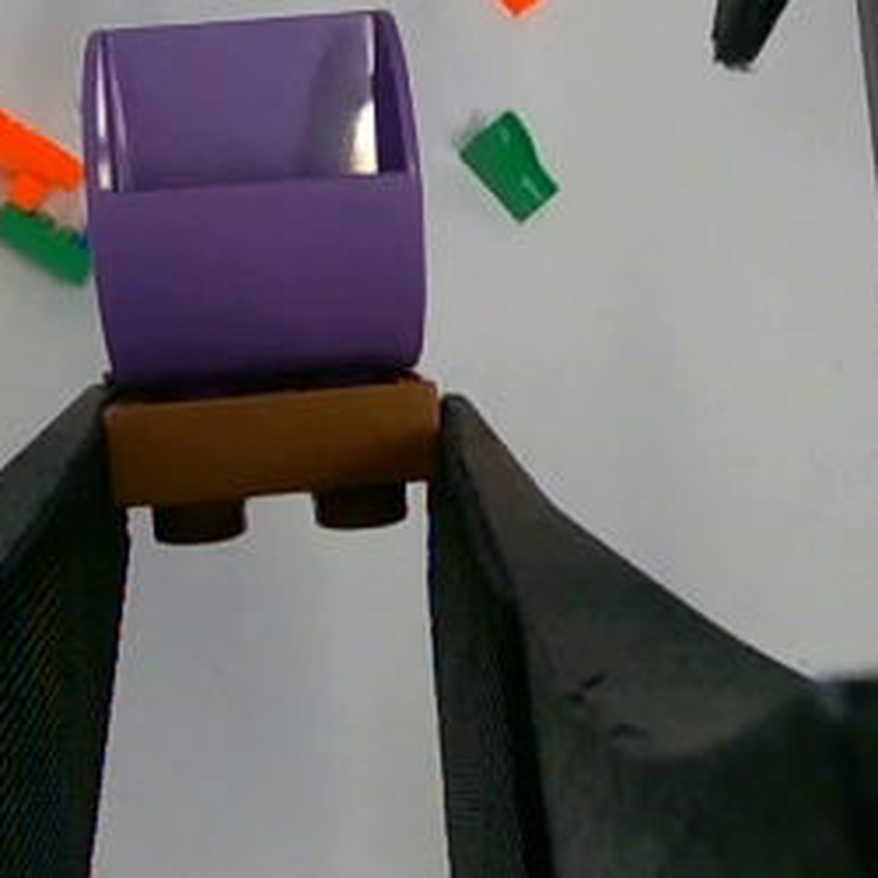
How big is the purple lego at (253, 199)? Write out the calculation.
True span ≈ 3.8 cm
Edge pixels: (241, 21), (267, 380)
Span in the image = √((267 - 241)² + (380 - 21)²) = 360 px
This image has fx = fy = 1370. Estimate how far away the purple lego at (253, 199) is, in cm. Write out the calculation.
Distance from the camera = focal length · true span / span in the image = 1370 · 3.8 / 360 = 14.5 cm
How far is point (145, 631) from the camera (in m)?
0.376
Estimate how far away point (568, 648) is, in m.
0.081
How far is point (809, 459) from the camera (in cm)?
46.2
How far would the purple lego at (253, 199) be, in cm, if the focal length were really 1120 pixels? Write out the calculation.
Distance from the camera = focal length · true span / span in the image = 1120 · 3.8 / 360 = 11.8 cm
